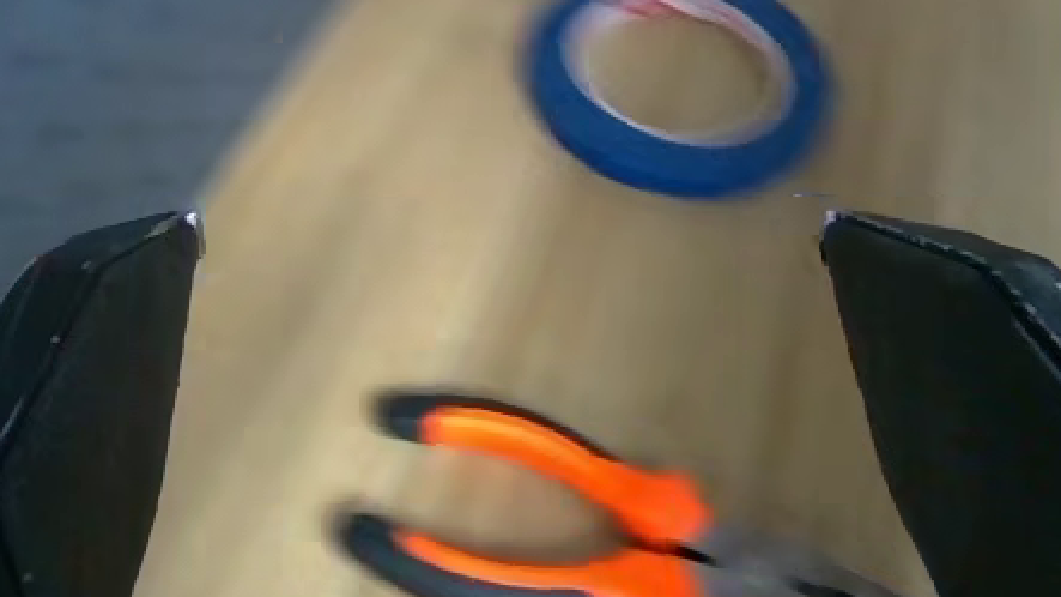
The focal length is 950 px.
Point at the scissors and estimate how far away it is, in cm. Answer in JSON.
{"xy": [688, 567], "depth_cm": 23.6}
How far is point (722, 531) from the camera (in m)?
0.243
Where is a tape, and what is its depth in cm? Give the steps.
Position in the image: (736, 159)
Edge pixels: (535, 33), (822, 128)
Span in the image = sqrt((822 - 535)^2 + (128 - 33)^2) = 302 px
True span: about 10.8 cm
Distance from the camera = focal length * true span / span in the image = 950 * 10.8 / 302 = 34.0 cm
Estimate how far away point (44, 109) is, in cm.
23.4
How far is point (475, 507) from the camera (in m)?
0.256
